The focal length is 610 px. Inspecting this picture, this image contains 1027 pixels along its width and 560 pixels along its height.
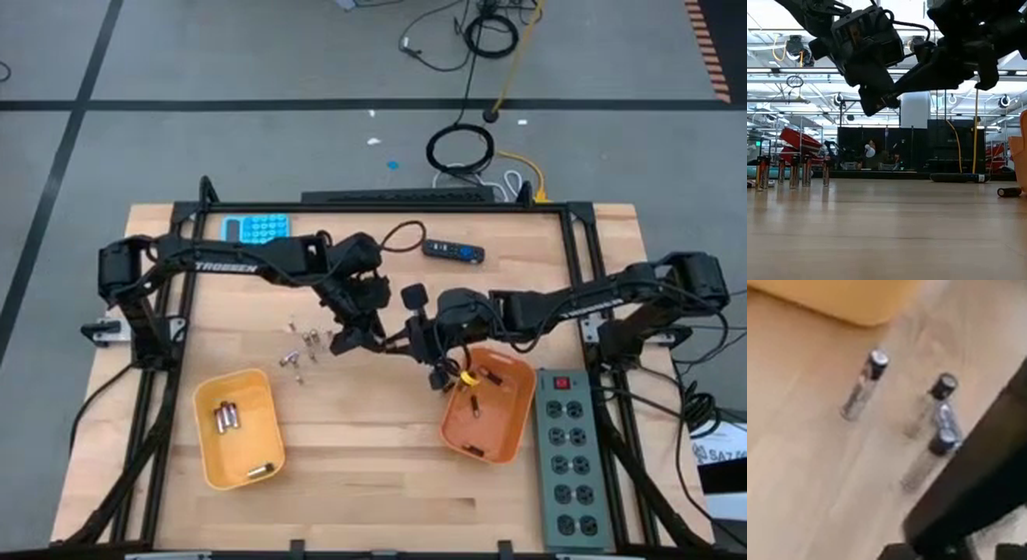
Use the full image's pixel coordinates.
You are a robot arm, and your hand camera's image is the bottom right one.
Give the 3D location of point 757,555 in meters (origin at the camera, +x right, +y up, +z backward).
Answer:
(-0.054, -0.057, -0.251)

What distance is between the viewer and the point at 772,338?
33.6 cm

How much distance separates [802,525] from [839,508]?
2.2 cm

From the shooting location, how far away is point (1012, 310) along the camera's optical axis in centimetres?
46.4

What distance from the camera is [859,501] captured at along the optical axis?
29.1 cm

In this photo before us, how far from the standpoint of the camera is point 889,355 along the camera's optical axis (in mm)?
369

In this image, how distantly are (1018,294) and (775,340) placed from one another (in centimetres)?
22.6

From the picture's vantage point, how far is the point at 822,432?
0.309m

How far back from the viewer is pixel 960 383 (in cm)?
38.2

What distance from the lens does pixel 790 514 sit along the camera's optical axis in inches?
10.63

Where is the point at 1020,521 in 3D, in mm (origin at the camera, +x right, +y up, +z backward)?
(73, -56, -328)

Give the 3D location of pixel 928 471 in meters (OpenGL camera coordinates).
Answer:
(0.021, -0.026, -0.300)

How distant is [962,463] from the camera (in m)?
0.114

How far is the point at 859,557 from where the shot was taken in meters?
0.271
